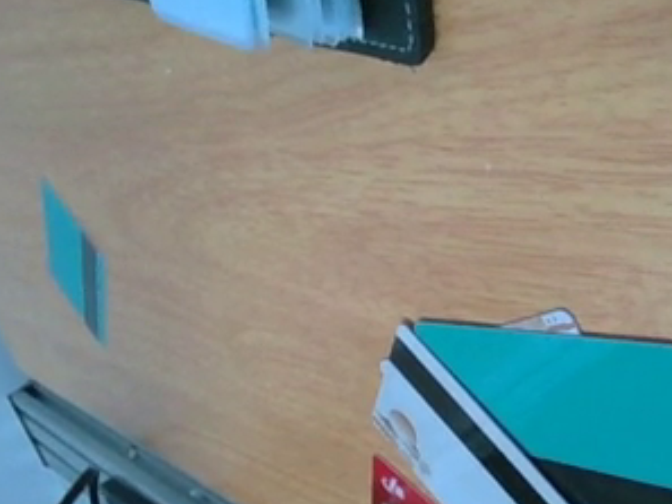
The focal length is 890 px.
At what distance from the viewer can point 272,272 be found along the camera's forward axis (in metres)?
0.287

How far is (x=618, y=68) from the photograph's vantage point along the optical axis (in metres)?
0.148

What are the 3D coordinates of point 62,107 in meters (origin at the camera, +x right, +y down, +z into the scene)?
(-0.106, -0.055, 0.376)

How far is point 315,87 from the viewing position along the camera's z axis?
0.225 meters

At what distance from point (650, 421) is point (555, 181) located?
5.3 cm

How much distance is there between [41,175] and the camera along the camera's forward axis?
44.0 cm

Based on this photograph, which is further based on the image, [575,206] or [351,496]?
[351,496]

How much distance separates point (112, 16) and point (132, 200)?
79mm

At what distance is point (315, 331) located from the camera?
0.921 feet

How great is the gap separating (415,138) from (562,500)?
93mm

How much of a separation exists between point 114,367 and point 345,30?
1.137 feet

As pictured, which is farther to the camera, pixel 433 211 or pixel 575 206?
pixel 433 211

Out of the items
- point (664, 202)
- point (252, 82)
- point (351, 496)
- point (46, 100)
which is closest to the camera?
point (664, 202)

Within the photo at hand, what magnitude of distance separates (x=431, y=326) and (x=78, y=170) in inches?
8.66

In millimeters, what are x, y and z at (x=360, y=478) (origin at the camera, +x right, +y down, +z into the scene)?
(9, 78, 302)

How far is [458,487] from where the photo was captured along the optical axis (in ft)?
0.811

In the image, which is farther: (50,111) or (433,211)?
(50,111)

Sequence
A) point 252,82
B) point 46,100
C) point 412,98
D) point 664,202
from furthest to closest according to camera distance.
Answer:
point 46,100
point 252,82
point 412,98
point 664,202

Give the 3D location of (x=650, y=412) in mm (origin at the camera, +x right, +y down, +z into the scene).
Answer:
(64, 32, 173)

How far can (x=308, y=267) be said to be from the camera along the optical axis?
266mm

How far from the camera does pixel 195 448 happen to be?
0.439 metres

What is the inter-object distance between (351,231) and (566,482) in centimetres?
8.6

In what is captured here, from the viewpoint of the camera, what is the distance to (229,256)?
307 millimetres
